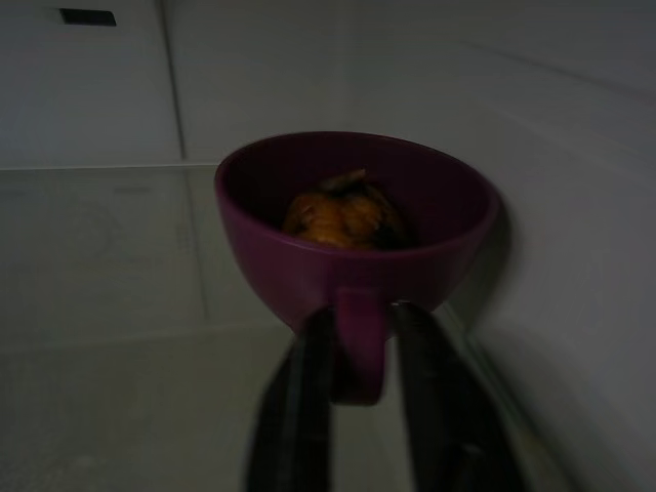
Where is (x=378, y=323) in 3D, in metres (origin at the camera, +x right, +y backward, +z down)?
(0.012, -0.099, 0.020)

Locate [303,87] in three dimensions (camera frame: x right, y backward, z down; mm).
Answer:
(-17, -290, -108)

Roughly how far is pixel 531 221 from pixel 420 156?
2.28 inches

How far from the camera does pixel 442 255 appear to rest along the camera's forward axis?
0.115 metres

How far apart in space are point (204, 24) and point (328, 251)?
8.65 inches

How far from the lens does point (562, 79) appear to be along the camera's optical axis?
12.2 cm

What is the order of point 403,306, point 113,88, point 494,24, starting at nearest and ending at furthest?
point 403,306, point 494,24, point 113,88

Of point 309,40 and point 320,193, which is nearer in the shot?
point 320,193

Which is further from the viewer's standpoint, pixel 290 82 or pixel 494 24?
pixel 290 82

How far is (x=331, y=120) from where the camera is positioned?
0.304 meters

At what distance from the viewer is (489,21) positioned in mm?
149

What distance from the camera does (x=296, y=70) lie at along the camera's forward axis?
283 mm

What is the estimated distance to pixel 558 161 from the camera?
0.416ft

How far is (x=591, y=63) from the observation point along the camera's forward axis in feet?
0.367

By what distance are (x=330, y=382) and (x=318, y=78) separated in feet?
0.831

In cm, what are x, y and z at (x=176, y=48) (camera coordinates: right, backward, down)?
(-9.6, -26.2, -12.2)

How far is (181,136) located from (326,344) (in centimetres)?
24.8

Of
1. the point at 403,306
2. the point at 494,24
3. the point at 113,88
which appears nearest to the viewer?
the point at 403,306

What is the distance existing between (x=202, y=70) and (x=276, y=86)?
49 mm

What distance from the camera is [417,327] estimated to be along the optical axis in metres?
0.092

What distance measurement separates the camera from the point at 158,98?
0.907 feet

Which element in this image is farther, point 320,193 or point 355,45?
point 355,45
